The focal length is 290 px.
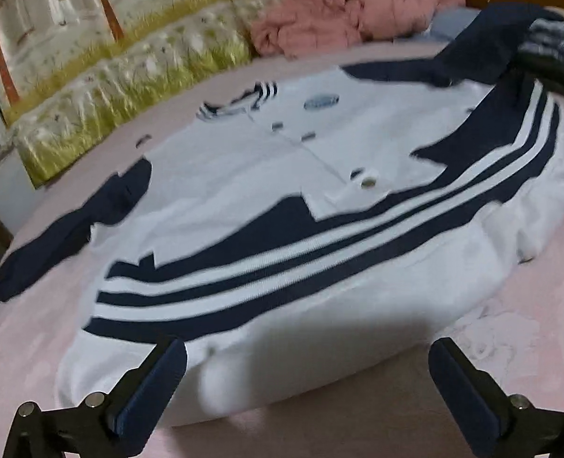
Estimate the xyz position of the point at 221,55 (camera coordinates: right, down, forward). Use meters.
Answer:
(-0.275, -0.756, 1.073)

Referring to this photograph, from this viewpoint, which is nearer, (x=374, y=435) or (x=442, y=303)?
(x=374, y=435)

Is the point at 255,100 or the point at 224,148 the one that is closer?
the point at 224,148

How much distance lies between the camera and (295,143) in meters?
0.340

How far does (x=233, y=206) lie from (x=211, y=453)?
21.0 cm

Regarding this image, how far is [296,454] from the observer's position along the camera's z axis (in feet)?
0.323

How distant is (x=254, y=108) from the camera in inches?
20.45

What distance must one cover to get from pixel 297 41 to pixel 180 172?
840 mm

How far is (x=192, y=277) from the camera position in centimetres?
20.1

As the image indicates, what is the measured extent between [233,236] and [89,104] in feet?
3.922

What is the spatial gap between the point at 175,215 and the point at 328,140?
18.9 cm

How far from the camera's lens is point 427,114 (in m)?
0.307

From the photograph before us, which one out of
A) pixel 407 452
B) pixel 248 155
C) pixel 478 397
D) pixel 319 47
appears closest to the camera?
pixel 478 397

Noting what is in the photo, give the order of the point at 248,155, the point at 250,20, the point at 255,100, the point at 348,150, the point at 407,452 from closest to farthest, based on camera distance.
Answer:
the point at 407,452 < the point at 348,150 < the point at 248,155 < the point at 255,100 < the point at 250,20

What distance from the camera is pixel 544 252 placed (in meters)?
0.121

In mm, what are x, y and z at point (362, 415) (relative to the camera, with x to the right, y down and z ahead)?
(34, 82, 104)

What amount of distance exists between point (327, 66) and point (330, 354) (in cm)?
73.6

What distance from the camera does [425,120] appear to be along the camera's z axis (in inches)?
11.52

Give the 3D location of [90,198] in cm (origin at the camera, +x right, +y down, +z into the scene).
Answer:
(-37.1, -6.6, 46.8)

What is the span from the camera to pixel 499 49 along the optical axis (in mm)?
317

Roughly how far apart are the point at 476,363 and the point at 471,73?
1.628 feet

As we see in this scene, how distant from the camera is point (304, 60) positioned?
82.6 cm

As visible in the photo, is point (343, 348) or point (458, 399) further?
point (343, 348)
